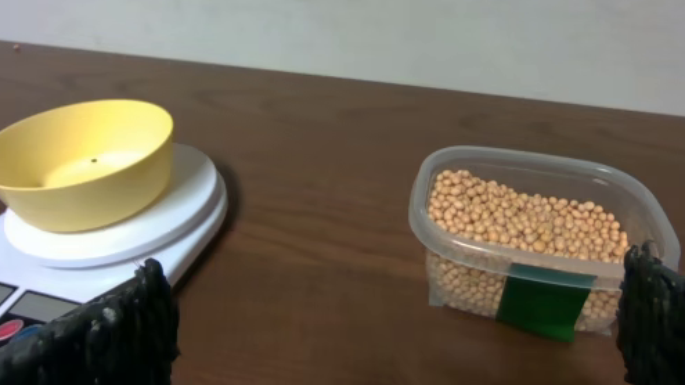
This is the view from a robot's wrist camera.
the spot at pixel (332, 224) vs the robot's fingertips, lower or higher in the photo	higher
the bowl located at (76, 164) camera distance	33.5 centimeters
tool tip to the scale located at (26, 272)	29.5 centimeters
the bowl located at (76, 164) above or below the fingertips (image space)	above
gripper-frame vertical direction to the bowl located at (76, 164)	down
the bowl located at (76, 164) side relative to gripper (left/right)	left
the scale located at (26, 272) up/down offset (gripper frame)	down by 11.7 centimeters
